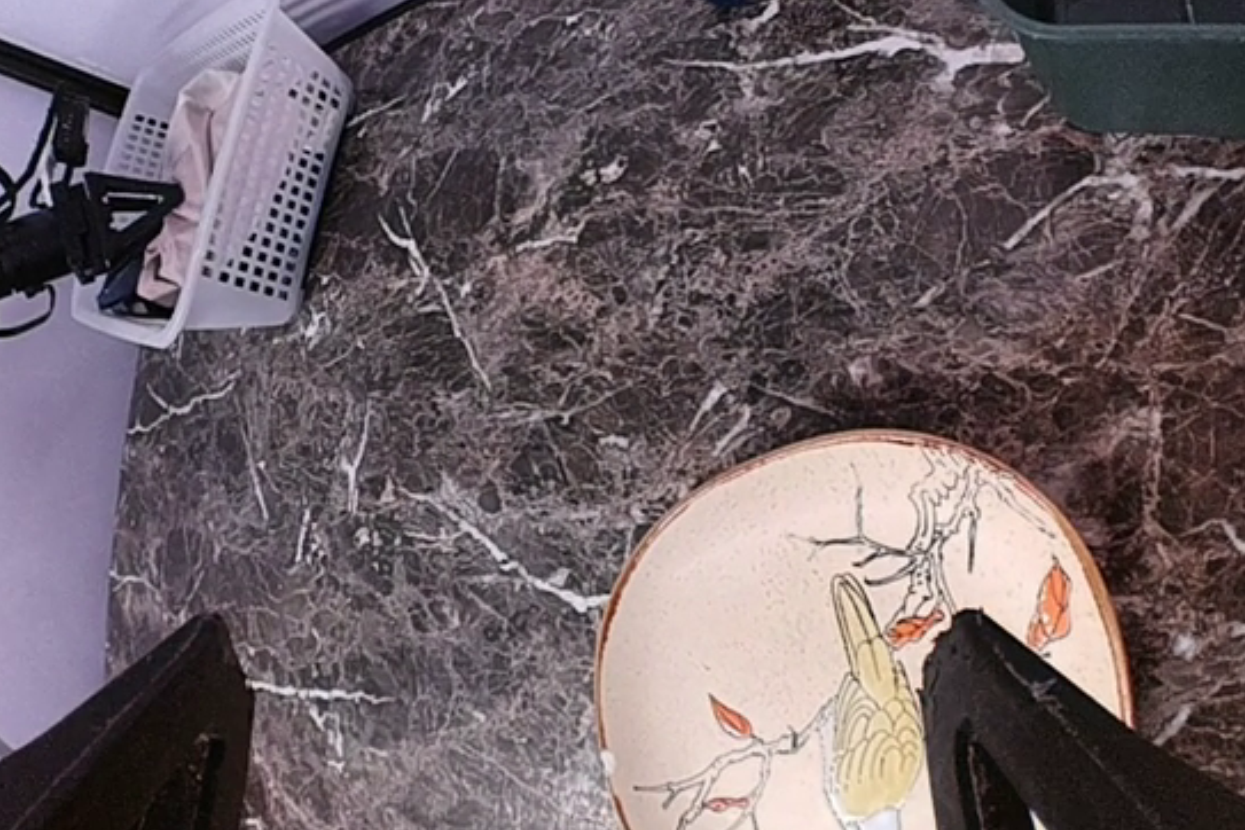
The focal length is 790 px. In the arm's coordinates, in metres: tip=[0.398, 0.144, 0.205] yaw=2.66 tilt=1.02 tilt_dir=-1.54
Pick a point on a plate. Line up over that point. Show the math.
Plate: pixel (778, 611)
Going straight down, the gripper lands at: (941, 628)
Error right in the picture ≈ -0.057 m
Error up in the picture ≈ 0.011 m
Picture right, in the arm's axes = (cos(yaw), sin(yaw)) = (cos(2.66), sin(2.66)) = (-0.886, 0.463)
Picture up, in the arm's axes = (-sin(yaw), cos(yaw)) = (-0.463, -0.886)
Move = error right · picture right + error up · picture up = -0.057 · (-0.886, 0.463) + 0.011 · (-0.463, -0.886) = (0.045, -0.036) m
New position = tip + move = (0.398, 0.144) + (0.045, -0.036) = (0.443, 0.108) m
Length of the move = √(0.045² + (-0.036)²) = 0.058 m
Lined up before moving (within 0.02 m)? 0.058 ≥ 0.02, so no
